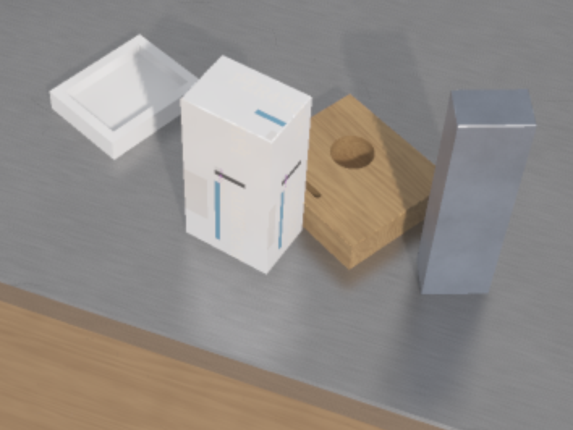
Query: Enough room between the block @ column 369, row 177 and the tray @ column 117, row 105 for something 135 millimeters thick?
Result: no
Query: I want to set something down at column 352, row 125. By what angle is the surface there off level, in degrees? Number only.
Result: 0
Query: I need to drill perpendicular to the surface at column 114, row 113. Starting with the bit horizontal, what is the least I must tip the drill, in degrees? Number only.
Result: 90
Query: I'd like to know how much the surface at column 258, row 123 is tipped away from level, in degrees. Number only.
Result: 1
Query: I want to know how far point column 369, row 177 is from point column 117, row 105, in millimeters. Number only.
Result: 215
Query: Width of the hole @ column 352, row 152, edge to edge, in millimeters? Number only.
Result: 34
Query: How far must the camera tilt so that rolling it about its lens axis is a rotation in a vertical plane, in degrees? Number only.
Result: 51
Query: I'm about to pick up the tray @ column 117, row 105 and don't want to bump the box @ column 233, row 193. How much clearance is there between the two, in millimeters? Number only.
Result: 82
